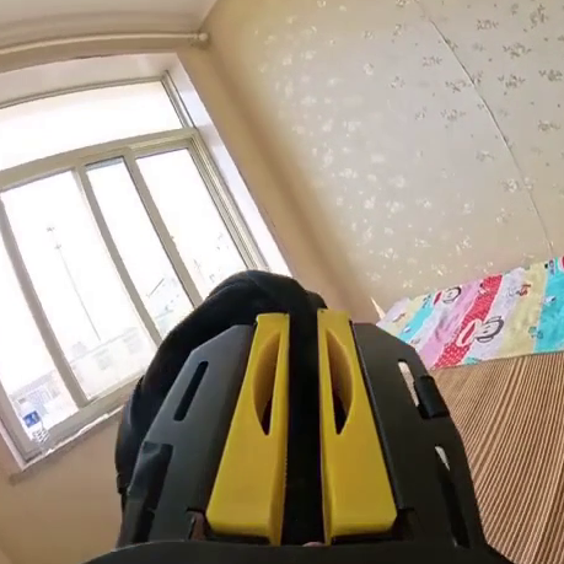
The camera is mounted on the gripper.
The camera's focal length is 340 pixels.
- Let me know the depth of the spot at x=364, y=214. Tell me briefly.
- Around 1.94 m.
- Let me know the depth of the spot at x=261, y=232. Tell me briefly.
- Around 2.19 m.
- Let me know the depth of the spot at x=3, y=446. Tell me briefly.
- Around 1.12 m.
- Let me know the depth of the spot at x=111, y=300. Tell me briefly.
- Around 1.70 m.
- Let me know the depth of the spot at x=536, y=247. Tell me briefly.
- Around 1.29 m.
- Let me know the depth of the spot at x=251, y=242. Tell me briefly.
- Around 2.25 m.
